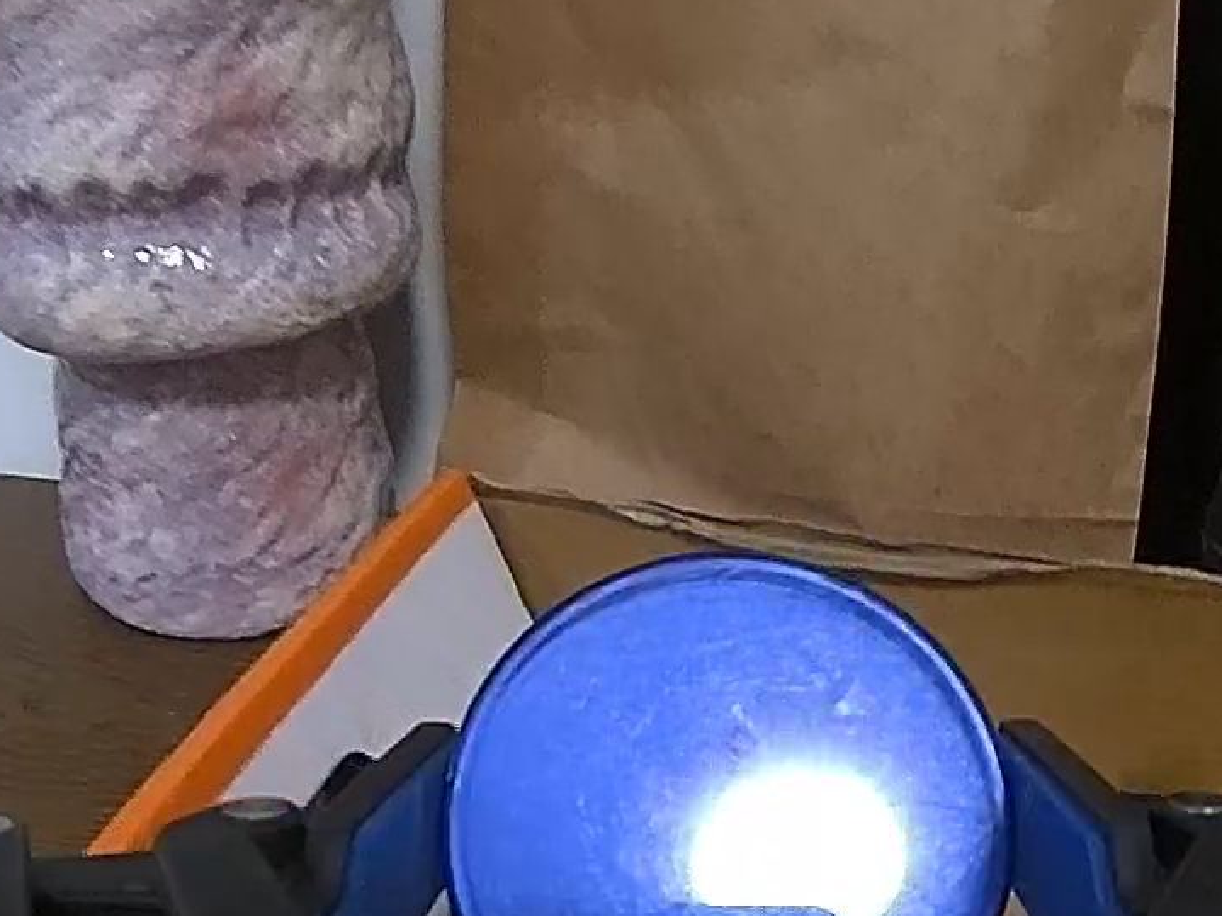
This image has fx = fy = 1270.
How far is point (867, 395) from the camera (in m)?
0.33
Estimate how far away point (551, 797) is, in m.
0.13
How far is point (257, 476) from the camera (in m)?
0.33
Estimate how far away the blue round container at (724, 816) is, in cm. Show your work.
Physical size ≈ 5.9 cm
Edges: (449, 825), (1005, 825)
Size in pixels = 1005 - 449 = 556 px
Distance from the camera = focal length × physical size / size in pixels = 1270 × 5.9 / 556 = 13.5 cm
